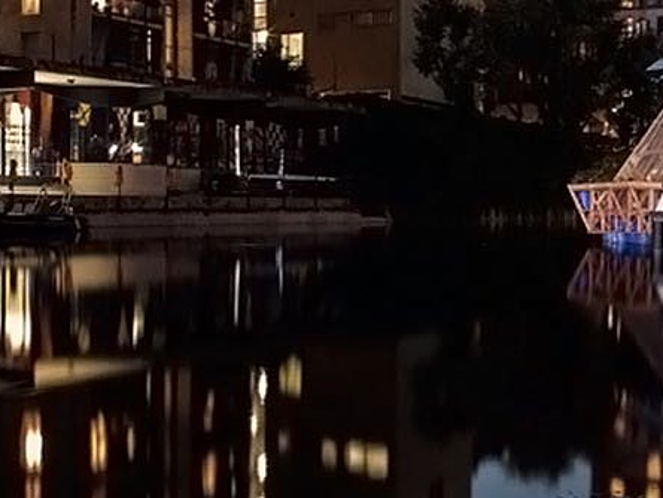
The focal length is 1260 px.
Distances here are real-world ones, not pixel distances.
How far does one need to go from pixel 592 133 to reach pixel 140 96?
30261 mm

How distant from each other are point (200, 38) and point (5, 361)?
157ft

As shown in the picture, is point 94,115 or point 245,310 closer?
point 245,310

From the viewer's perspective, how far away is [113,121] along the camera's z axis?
184 feet

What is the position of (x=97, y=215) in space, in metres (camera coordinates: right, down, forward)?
(-8.00, -1.15, 43.35)

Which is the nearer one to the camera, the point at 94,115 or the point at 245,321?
the point at 245,321

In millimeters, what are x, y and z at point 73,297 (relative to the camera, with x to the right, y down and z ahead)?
(-4705, 881, 23182)

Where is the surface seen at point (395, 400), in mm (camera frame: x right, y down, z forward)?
(686, 1617, 13496)

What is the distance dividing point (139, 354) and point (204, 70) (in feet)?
156

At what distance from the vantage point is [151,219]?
149ft

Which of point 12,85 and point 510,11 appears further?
point 510,11

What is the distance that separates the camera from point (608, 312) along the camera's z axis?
73.7 ft

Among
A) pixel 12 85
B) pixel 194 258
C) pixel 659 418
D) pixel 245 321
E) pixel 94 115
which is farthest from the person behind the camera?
pixel 94 115

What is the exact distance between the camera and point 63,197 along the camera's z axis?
4266cm

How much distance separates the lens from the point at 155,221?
4565 cm

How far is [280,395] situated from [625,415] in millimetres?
3619

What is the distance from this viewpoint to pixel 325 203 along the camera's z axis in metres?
54.5

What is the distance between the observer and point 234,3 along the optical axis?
64.5 meters

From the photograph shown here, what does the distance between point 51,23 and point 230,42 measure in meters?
11.6

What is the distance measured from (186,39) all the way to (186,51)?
57 cm

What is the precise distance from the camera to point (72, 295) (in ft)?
77.0

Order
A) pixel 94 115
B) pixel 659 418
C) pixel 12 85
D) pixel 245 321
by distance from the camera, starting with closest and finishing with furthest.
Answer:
pixel 659 418, pixel 245 321, pixel 12 85, pixel 94 115

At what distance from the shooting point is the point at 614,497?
966 centimetres
